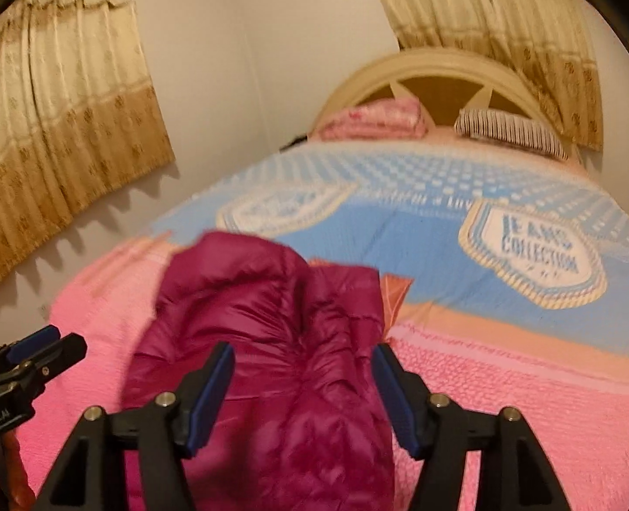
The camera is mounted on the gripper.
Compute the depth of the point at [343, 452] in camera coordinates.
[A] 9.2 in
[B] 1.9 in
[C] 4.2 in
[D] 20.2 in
[C] 4.2 in
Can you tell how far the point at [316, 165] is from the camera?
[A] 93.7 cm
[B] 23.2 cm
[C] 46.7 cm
[A] 93.7 cm
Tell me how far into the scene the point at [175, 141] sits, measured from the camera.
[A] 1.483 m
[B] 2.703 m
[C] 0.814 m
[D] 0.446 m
[A] 1.483 m
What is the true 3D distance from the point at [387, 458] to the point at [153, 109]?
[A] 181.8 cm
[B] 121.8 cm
[A] 181.8 cm
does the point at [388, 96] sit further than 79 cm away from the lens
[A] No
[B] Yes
[B] Yes
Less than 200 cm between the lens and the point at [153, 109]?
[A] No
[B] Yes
[B] Yes
